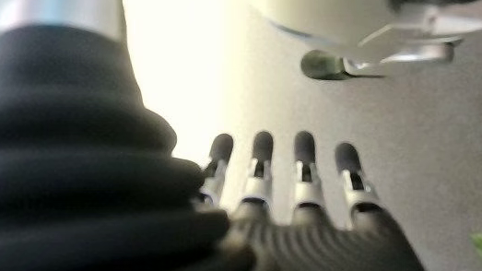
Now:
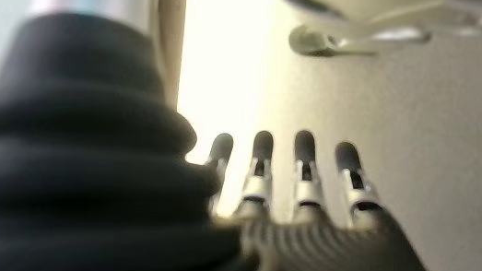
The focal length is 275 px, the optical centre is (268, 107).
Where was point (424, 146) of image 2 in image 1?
[361, 148]
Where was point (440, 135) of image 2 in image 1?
[375, 138]
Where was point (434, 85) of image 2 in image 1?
[364, 93]
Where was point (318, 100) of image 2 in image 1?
[266, 113]
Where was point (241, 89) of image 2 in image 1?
[201, 107]
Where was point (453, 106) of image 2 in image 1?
[383, 110]
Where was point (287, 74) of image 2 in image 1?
[237, 91]
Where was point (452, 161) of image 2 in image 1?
[387, 161]
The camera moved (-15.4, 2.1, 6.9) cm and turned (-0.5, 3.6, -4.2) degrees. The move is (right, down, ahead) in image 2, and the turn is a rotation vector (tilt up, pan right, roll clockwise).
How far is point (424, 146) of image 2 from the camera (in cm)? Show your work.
Same point in image 1: (361, 148)
Lens distortion: small
Without the rotation = (361, 148) rotated by (0.5, -3.6, 4.2) degrees = (339, 151)
Shift in x = 339 − 424 = -85 px
Pixels from centre = 339 − 268 = 71 px
Depth = (focal length × move right − pixels from centre × move ahead) / shift = (275 × (-15.4) − 71 × 6.9) / (-85) = (-4235 − 489.9) / (-85) = -4724.9 / (-85) = 55.6 cm
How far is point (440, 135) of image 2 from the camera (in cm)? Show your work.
Same point in image 1: (375, 138)
Lens distortion: small
Without the rotation = (375, 138) rotated by (0.5, -3.6, 4.2) degrees = (353, 142)
Shift in x = 353 − 440 = -87 px
Pixels from centre = 353 − 268 = 85 px
Depth = (focal length × move right − pixels from centre × move ahead) / shift = (275 × (-15.4) − 85 × 6.9) / (-87) = (-4235 − 586.5) / (-87) = -4821.5 / (-87) = 55.4 cm
